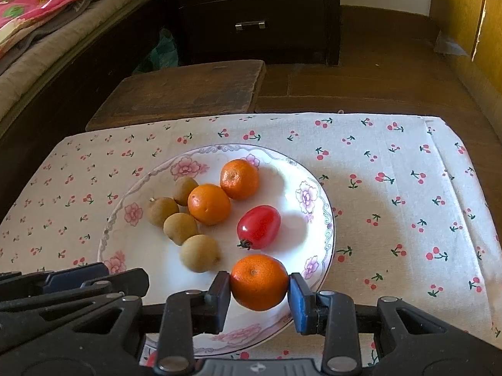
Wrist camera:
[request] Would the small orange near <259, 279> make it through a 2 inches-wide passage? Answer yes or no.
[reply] yes
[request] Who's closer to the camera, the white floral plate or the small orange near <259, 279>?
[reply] The small orange.
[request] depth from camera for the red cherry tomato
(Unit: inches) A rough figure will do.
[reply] Approximately 8 inches.
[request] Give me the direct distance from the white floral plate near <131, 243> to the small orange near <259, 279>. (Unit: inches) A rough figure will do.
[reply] Straight line: 6 inches.
